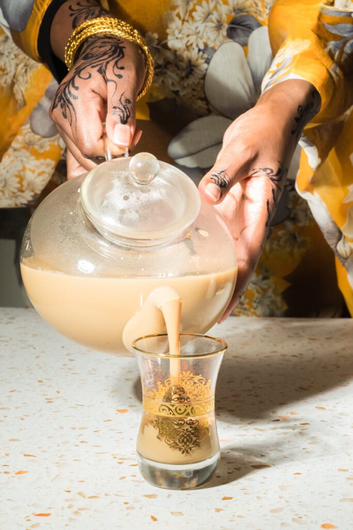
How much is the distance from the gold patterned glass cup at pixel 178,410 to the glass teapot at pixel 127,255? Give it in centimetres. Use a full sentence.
As the crow flies, the gold patterned glass cup at pixel 178,410 to the glass teapot at pixel 127,255 is 11.7 centimeters.

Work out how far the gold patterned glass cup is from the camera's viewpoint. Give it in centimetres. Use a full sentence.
Looking through the camera, the gold patterned glass cup is about 64.8 centimeters away.

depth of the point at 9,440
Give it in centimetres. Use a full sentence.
From where the picture was taken, the point at 9,440 is about 74.0 centimeters away.

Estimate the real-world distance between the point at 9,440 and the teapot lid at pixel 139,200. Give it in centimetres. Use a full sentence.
The point at 9,440 and the teapot lid at pixel 139,200 sit about 20.9 centimeters from each other.

